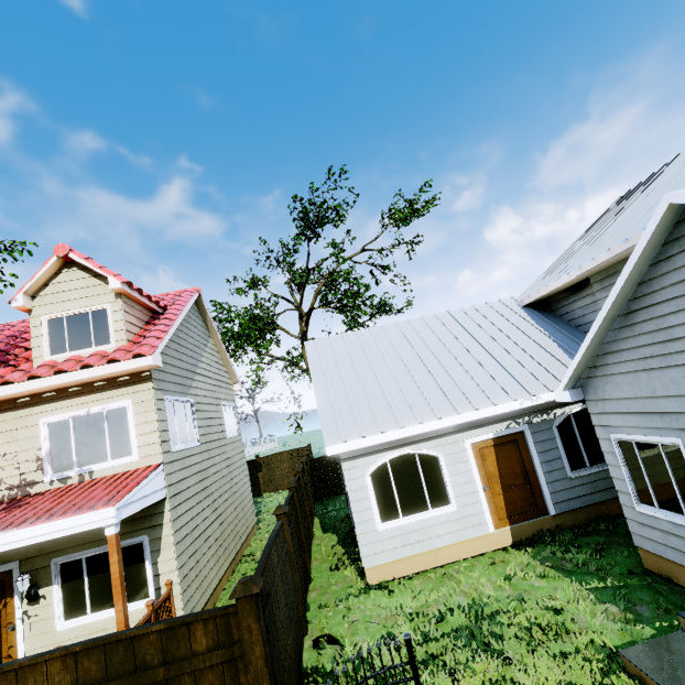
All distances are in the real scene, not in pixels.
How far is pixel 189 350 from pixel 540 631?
35.8 ft

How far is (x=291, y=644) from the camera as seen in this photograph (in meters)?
5.60

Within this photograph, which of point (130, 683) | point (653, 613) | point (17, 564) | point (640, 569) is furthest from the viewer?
point (17, 564)

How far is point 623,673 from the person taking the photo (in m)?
4.57

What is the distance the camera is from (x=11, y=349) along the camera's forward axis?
965cm

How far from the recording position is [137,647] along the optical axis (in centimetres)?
395

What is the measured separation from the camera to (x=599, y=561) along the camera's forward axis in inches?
278

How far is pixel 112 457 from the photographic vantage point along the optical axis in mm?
8030

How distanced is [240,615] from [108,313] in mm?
7518

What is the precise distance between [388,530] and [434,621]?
7.33 feet

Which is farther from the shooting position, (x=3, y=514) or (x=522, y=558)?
(x=522, y=558)

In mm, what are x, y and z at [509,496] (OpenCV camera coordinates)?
(4161, 3842, 8710)

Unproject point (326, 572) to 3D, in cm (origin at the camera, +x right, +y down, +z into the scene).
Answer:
(-43, 623, 948)

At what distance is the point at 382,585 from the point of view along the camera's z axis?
8.03 metres

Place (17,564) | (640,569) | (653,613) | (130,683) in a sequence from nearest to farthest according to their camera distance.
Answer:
(130,683), (653,613), (640,569), (17,564)

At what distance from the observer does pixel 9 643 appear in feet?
23.6

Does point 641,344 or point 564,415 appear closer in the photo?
point 641,344

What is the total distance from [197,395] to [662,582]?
461 inches

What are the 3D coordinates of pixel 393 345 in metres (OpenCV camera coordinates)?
(1.64, 0.10, 11.27)

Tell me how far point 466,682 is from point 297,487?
284 inches

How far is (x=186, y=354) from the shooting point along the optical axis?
36.2 ft

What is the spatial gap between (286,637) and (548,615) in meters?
4.29

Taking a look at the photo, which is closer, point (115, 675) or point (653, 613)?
point (115, 675)
